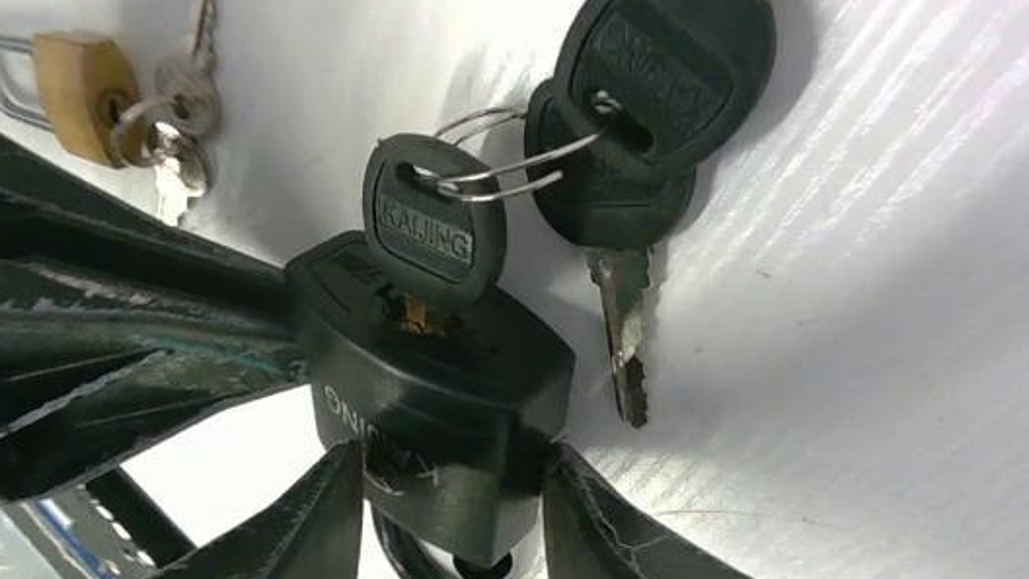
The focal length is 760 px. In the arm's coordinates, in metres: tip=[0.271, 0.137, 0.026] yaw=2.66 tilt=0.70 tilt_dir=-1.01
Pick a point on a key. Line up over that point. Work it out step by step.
Key: pixel (669, 41)
Where the gripper would land: (450, 456)
Error right in the image ≈ 0.029 m
Error up in the image ≈ 0.077 m
Image right, in the arm's axes = (cos(yaw), sin(yaw)) = (cos(2.66), sin(2.66)) = (-0.886, 0.463)
Image up, in the arm's axes = (-sin(yaw), cos(yaw)) = (-0.463, -0.886)
Move = error right * image right + error up * image up = 0.029 * (-0.886, 0.463) + 0.077 * (-0.463, -0.886) = (-0.061, -0.055) m
Goal = tip + move = (0.271, 0.137) + (-0.061, -0.055) = (0.210, 0.082) m
Distance to move = sqrt((-0.061)^2 + (-0.055)^2) = 0.082 m
Already lined up (within 0.02 m)? 0.082 >= 0.02, so no
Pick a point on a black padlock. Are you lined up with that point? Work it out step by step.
Black padlock: pixel (457, 412)
Where the gripper would land: (450, 456)
Error right in the image ≈ 0.007 m
Error up in the image ≈ 0.018 m
Image right, in the arm's axes = (cos(yaw), sin(yaw)) = (cos(2.66), sin(2.66)) = (-0.886, 0.463)
Image up, in the arm's axes = (-sin(yaw), cos(yaw)) = (-0.463, -0.886)
Move = error right * image right + error up * image up = 0.007 * (-0.886, 0.463) + 0.018 * (-0.463, -0.886) = (-0.015, -0.013) m
Goal = tip + move = (0.271, 0.137) + (-0.015, -0.013) = (0.256, 0.124) m
Distance to move = sqrt((-0.015)^2 + (-0.013)^2) = 0.01985 m
Lined up (within 0.02 m)? 0.01985 < 0.02, so yes
